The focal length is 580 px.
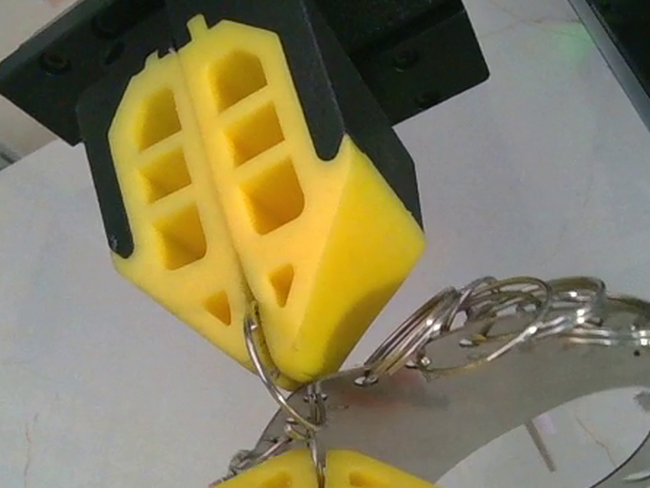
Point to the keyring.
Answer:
(319,433)

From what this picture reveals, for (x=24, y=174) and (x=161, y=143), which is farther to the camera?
(x=24, y=174)

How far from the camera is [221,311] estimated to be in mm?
98

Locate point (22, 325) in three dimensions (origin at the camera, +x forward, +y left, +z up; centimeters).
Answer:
(53.3, 28.6, -7.7)

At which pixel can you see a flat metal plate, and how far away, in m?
(579,422), 0.260 m

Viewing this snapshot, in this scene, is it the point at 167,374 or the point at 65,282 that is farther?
the point at 65,282

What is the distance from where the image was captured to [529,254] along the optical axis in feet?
1.054

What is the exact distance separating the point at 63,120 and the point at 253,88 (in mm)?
60

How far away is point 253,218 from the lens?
96 mm

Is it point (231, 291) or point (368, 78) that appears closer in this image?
point (231, 291)

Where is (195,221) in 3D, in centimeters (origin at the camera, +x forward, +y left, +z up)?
(10.3, 2.3, 0.4)

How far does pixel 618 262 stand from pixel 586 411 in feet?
0.265

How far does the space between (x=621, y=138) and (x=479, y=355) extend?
0.288m

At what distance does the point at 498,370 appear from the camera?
3.99 inches

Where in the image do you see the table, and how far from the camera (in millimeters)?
(25,402), 466 millimeters

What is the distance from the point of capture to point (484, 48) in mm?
437

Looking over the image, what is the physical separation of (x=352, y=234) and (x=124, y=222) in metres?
0.043

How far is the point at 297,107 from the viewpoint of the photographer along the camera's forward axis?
3.74 inches

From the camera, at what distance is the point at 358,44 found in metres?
0.139

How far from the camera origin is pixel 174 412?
38.2cm
